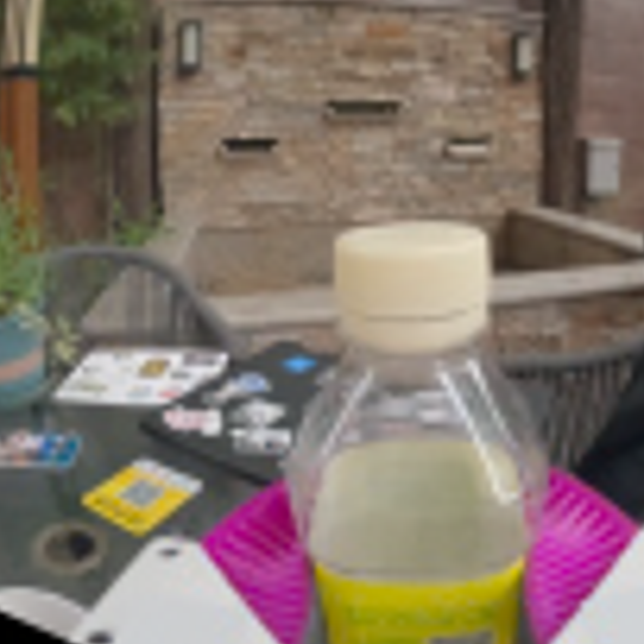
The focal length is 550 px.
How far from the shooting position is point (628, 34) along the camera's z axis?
3096 mm

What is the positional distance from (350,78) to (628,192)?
218.8 cm

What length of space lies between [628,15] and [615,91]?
1.990 feet

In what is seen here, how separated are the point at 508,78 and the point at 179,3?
2.19 meters

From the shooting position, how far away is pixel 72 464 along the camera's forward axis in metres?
0.51

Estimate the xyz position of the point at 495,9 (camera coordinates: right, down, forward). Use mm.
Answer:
(1091, -2040, 3069)

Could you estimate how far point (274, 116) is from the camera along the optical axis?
314.1cm

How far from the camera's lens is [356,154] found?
129.02 inches

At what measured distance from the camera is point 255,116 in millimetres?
3126

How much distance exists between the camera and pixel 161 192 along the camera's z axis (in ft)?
10.46

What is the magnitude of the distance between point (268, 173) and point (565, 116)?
198.8 centimetres

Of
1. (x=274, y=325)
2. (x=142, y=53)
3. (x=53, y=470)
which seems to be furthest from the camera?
(x=142, y=53)

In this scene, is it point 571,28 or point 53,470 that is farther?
point 571,28

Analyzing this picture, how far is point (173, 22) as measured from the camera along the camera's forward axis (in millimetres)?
2856

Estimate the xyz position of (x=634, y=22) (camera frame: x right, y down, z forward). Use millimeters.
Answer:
(2206, -2130, 3070)

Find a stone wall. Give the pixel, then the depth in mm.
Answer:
[344,72], 3107 mm

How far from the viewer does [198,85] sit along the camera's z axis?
3018 mm

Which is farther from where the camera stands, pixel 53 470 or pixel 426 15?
pixel 426 15
